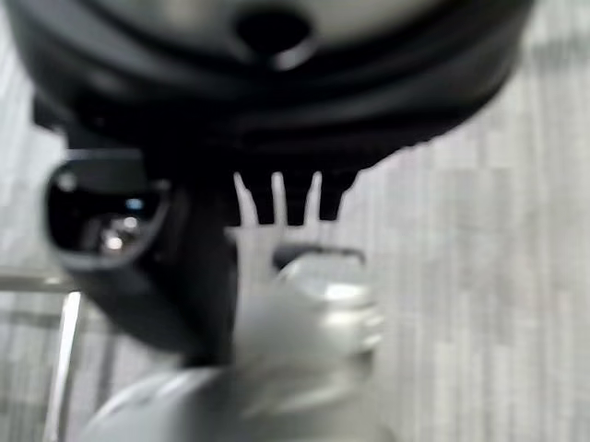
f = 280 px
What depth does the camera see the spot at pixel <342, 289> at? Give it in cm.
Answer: Roughly 26.6 centimetres.
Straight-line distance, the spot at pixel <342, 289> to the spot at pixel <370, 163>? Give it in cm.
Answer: That's roughly 20.8 centimetres.
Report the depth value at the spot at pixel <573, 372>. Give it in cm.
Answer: 48.2 centimetres, roughly.
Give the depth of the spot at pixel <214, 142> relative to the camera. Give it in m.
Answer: 0.057 metres or so.
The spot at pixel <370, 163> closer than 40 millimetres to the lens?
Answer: No
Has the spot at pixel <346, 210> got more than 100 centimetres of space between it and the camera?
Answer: No
